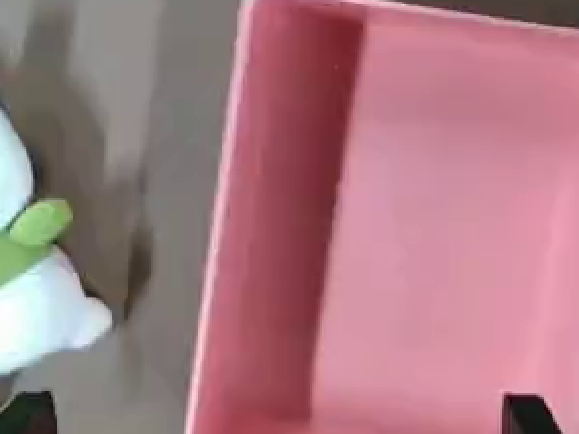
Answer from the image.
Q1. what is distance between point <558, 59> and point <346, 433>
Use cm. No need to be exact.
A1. 31 cm

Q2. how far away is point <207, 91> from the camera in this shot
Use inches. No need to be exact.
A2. 21 in

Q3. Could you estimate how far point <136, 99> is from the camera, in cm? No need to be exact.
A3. 54 cm

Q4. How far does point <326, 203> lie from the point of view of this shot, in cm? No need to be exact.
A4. 54 cm

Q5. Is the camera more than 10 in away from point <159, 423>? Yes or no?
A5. yes

